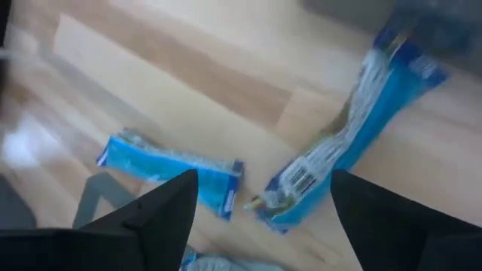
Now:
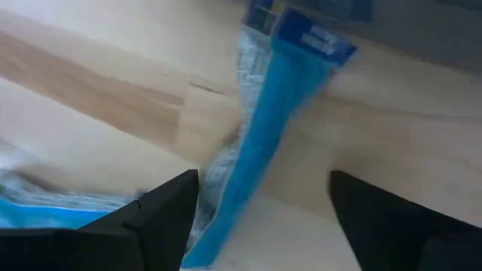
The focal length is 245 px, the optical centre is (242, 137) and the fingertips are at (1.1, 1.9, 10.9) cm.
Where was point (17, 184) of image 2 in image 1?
[139, 139]
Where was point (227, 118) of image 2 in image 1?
[324, 114]
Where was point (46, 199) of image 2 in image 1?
[162, 153]
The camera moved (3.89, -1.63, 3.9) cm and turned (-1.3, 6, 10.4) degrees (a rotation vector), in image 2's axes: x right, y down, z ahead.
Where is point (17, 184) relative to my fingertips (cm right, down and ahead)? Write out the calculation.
In image 1: (139, 139)
Lens distortion: small
Corrected for the turn = (139, 139) rotated by (1.3, -6, -10.4) degrees = (109, 155)
Shift in x = 109 - 17 = 92 px
Pixels from centre = 109 - 242 = -133 px
Depth = (focal length * move right - pixels from centre * move ahead) / shift = (245 * 3.89 - (-133) * 3.9) / 92 = (953.05 - (-518.7)) / 92 = 1471.75 / 92 = 16.0 cm
Right of the camera = (x - centre x) * depth / focal length = (17 - 242) * 16.0 / 245 = -14.7 cm
Down from the camera = (y - centre y) * depth / focal length = (184 - 137) * 16.0 / 245 = 3.1 cm
Offset = (right, down, depth) - fingertips = (-14.7, 3.1, 16.0) - (1.1, 1.9, 10.9) = (-15.8, 1.2, 5.1) cm
Between the fingers? no
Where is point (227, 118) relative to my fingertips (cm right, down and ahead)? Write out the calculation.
In image 1: (324, 114)
Lens distortion: small
Corrected for the turn = (324, 114) rotated by (1.3, -6, -10.4) degrees = (291, 97)
Shift in x = 291 - 227 = 64 px
Pixels from centre = 291 - 242 = 49 px
Depth = (focal length * move right - pixels from centre * move ahead) / shift = (245 * 3.89 - 49 * 3.9) / 64 = (953.05 - 191.1) / 64 = 761.95 / 64 = 11.9 cm
Right of the camera = (x - centre x) * depth / focal length = (227 - 242) * 11.9 / 245 = -0.7 cm
Down from the camera = (y - centre y) * depth / focal length = (118 - 137) * 11.9 / 245 = -0.9 cm
Offset = (right, down, depth) - fingertips = (-0.7, -0.9, 11.9) - (1.1, 1.9, 10.9) = (-1.8, -2.8, 1.0) cm
Between the fingers? no
